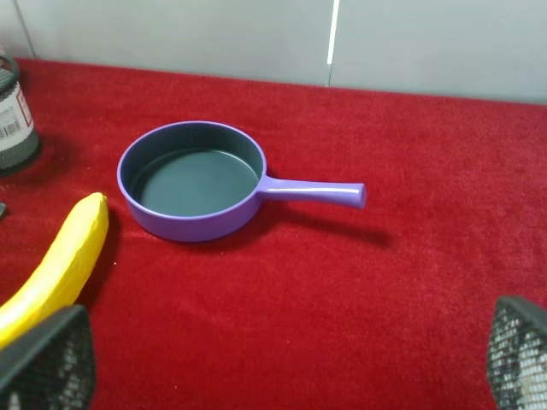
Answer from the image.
If I drew a straight line from the spot at 88,37 to the spot at 289,149, how long would it be?
A. 0.34 m
B. 0.69 m
A
Which of the two, the spot at 88,37 or the spot at 134,325, is further from the camera?
A. the spot at 134,325
B. the spot at 88,37
B
am i right that the spot at 277,391 is further from camera than the spot at 289,149
A. Yes
B. No
B
How far away from the viewer does the spot at 433,111 sit?
A. 1.08 m
B. 0.66 m
B
The spot at 26,155 — depth?
A. 2.36 m
B. 4.83 m
C. 0.56 m
D. 1.15 m
C
the depth at the spot at 526,124?
A. 0.64 m
B. 1.23 m
A
